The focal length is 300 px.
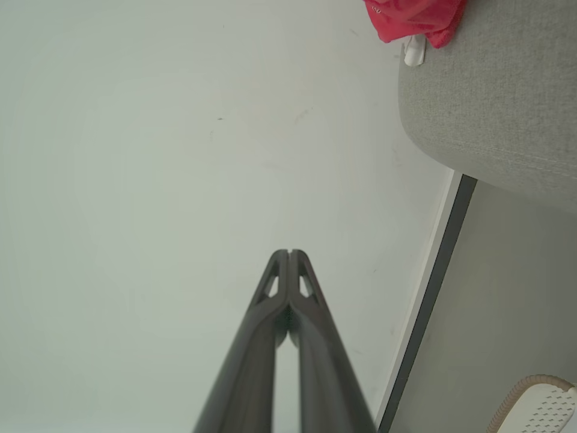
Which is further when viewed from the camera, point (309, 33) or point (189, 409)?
point (189, 409)

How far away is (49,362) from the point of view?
2.627 feet

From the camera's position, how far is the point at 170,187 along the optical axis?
0.658 meters

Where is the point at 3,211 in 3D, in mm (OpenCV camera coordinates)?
(-650, -11, 654)

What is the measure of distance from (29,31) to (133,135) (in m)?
0.250

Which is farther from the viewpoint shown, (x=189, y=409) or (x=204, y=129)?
(x=189, y=409)

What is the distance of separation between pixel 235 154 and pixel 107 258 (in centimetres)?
40.6

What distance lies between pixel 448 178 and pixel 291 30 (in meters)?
0.459

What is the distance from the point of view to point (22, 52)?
22.02 inches

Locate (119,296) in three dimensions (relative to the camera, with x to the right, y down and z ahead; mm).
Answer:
(-437, 207, 743)

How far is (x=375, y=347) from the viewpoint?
82.0 cm

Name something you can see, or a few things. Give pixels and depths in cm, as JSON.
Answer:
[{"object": "red cloth", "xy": [413, 18], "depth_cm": 23.2}]

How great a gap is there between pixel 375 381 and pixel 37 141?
1071 millimetres

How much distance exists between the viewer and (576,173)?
17.2 cm

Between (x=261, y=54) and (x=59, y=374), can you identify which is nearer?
(x=261, y=54)

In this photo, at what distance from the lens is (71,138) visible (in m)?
0.615

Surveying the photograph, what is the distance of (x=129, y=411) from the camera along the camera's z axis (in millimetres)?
874

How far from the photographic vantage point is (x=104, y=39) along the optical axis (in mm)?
563
